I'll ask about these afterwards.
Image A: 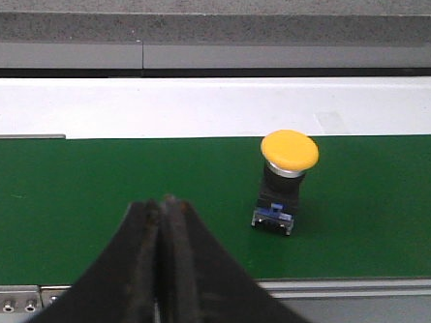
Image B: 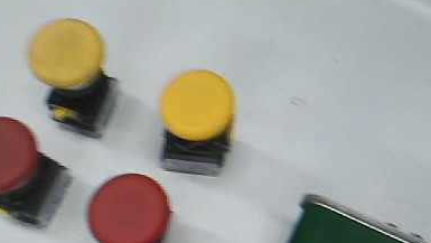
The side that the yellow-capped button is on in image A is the right.
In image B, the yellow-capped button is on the left.
